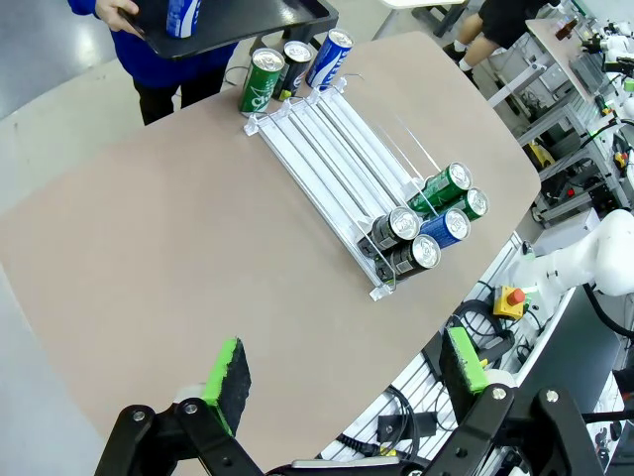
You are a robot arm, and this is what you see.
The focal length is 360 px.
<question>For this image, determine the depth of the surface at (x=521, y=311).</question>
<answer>approximately 0.827 metres</answer>
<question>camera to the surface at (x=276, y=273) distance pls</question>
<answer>approximately 0.557 metres</answer>
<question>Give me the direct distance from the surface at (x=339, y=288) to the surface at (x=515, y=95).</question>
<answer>approximately 2.963 metres</answer>
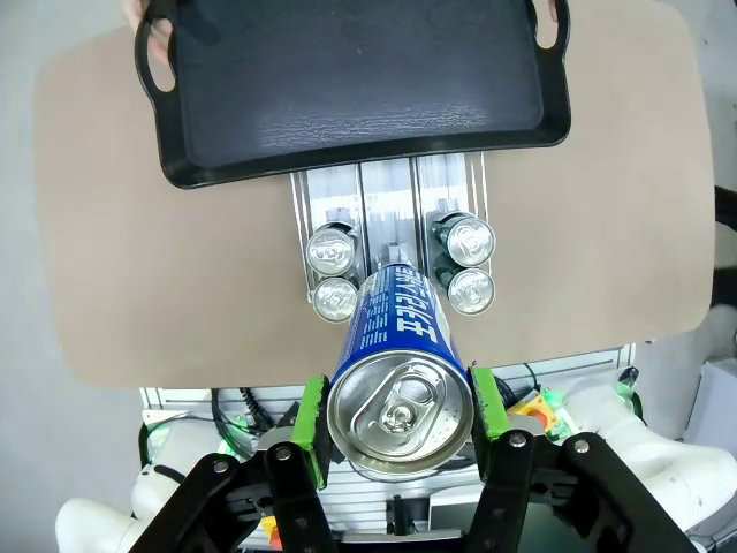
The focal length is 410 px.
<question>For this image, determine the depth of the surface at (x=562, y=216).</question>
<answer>approximately 0.554 metres</answer>
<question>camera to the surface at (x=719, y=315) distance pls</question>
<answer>approximately 1.530 metres</answer>
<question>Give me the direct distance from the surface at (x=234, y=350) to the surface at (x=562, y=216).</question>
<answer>approximately 0.527 metres</answer>
